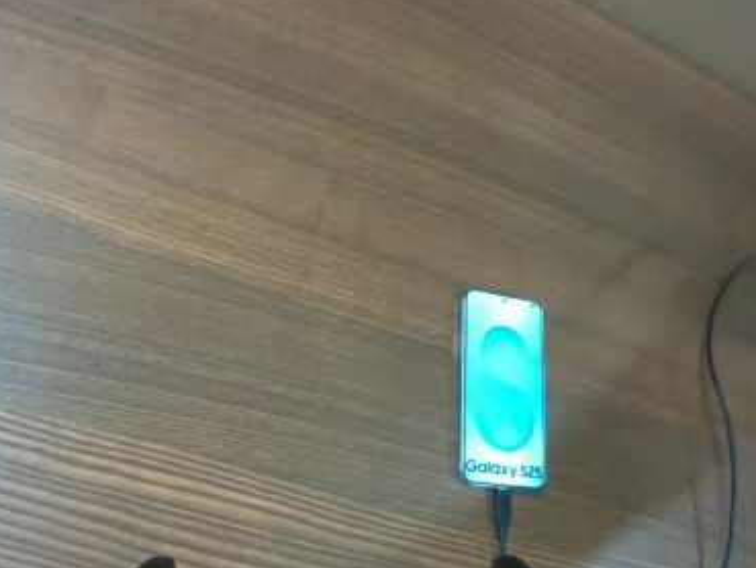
Suppose the phone moved straight down the image without any sideways drift. Would it end up in the left half of the frame? No.
If the phone were pushed to the right in the image, would it end up nearer the photo's centre? No.
